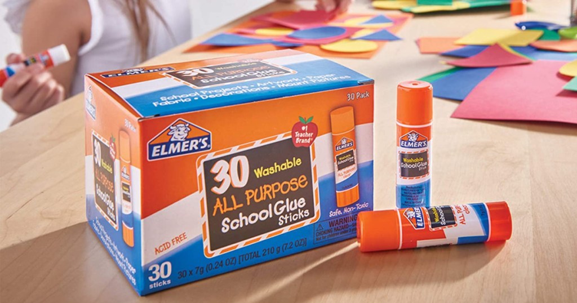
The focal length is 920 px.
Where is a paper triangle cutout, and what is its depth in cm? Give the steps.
Position in the image: (492, 58)
Edges: (447, 62), (529, 59)
Apparent size = √((529 - 447)² + (62 - 59)²) = 82 px
Real size ≈ 8.3 cm
Depth = focal length · real size / apparent size = 920 · 8.3 / 82 = 93.1 cm
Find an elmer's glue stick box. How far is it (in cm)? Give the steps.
Position in the image: (225, 163)
Edges: (87, 192), (371, 130)
Apparent size = √((371 - 87)² + (192 - 130)²) = 291 px
Real size ≈ 17.8 cm
Depth = focal length · real size / apparent size = 920 · 17.8 / 291 = 56.3 cm
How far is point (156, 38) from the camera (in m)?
1.213
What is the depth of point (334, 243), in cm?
59.7
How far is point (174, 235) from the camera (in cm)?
54.8
